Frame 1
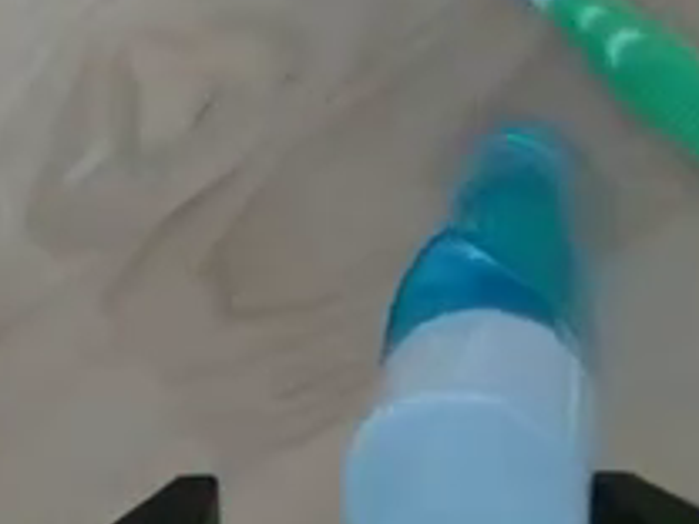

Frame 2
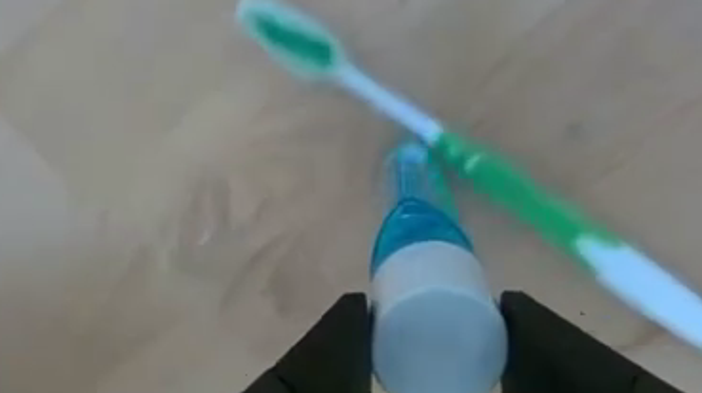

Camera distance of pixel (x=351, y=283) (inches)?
Approximately 7.5 inches
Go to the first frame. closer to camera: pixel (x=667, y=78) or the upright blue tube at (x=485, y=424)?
The upright blue tube at (x=485, y=424)
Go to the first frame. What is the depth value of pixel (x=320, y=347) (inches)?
Approximately 7.2 inches
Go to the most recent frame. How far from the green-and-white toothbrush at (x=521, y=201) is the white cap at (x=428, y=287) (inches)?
Approximately 3.6 inches
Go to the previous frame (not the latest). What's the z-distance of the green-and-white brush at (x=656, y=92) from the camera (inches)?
Approximately 6.4 inches
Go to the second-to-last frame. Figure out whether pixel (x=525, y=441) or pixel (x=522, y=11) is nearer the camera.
Pixel (x=525, y=441)
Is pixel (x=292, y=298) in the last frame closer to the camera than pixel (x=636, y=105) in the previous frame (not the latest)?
No
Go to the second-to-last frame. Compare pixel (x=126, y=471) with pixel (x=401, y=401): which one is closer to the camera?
Pixel (x=401, y=401)
